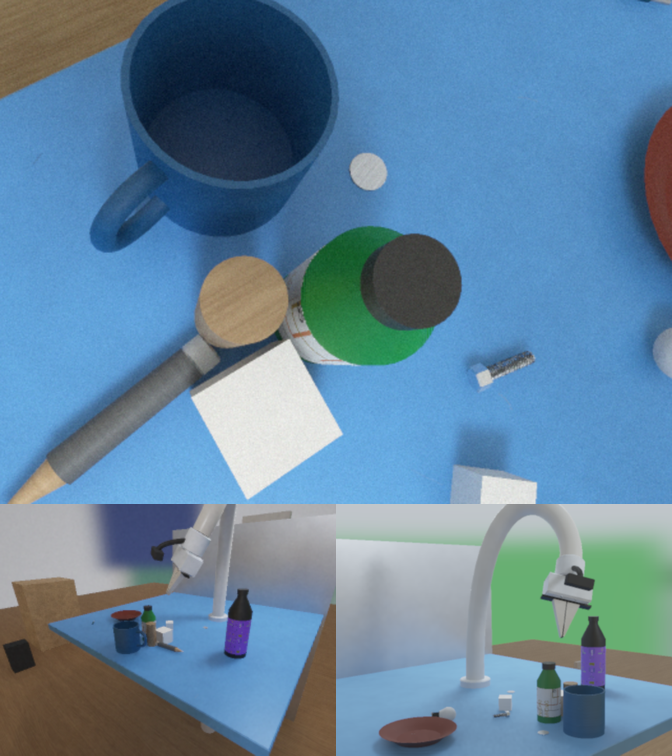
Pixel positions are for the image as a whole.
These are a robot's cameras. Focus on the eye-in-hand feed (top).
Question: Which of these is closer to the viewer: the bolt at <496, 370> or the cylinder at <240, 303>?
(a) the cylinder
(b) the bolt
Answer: (a)

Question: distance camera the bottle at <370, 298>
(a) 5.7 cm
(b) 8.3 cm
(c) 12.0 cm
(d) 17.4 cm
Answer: (d)

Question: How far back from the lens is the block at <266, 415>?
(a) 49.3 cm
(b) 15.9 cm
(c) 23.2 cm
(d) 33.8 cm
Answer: (c)

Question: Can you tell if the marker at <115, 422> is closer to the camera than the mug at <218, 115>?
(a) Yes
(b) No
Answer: (a)

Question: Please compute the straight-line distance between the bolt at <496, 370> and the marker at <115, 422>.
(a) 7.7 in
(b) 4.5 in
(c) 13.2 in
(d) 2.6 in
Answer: (a)

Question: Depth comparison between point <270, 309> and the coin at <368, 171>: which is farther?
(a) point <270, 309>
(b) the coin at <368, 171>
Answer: (b)

